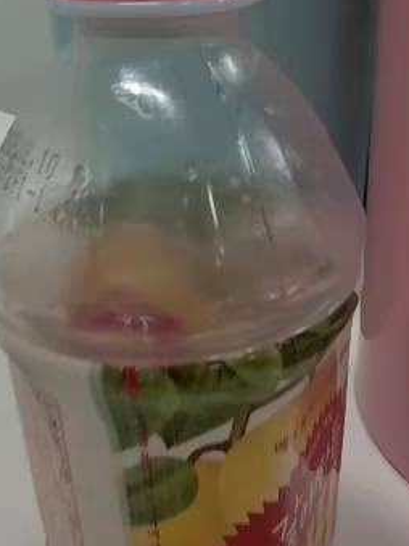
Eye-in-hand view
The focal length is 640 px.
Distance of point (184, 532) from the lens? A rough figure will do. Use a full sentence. The estimated depth of point (184, 532) from the camera is 11 centimetres.
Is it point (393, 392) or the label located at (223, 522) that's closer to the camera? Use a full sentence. For point (393, 392) versus the label located at (223, 522), closer to the camera is the label located at (223, 522).
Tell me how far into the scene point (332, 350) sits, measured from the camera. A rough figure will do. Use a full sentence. From where the picture was taken, point (332, 350) is about 10 centimetres away.
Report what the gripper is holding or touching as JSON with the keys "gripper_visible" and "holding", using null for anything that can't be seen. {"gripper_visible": false, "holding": null}
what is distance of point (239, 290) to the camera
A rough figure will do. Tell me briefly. Point (239, 290) appears at a camera distance of 9 centimetres.
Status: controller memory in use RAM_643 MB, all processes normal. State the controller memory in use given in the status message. RAM_643 MB
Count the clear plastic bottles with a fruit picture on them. One bottle
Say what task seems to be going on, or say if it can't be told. Unclear; perhaps approaching a bottle
